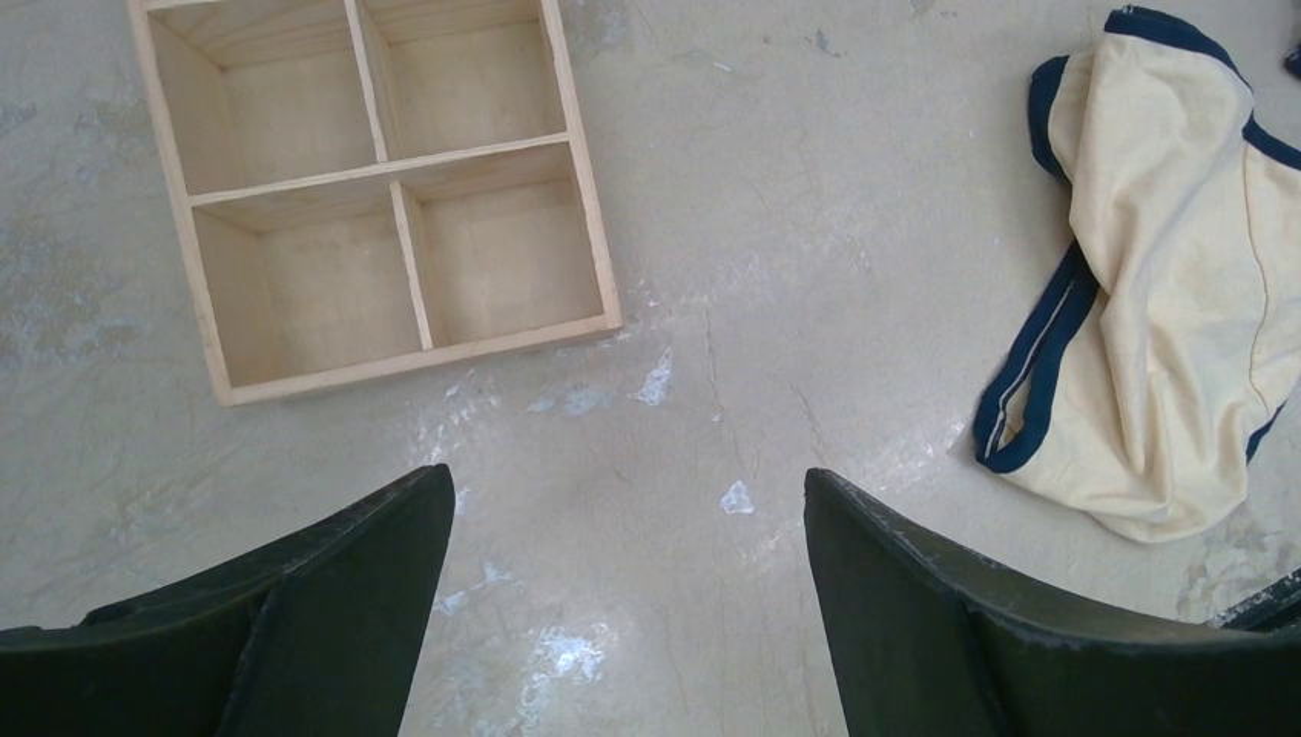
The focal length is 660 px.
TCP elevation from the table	175 mm
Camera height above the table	323 mm
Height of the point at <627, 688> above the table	0 mm
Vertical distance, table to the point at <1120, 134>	48 mm
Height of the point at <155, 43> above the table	51 mm
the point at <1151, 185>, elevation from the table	46 mm
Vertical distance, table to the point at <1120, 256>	32 mm
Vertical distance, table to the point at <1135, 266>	38 mm
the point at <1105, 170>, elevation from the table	43 mm
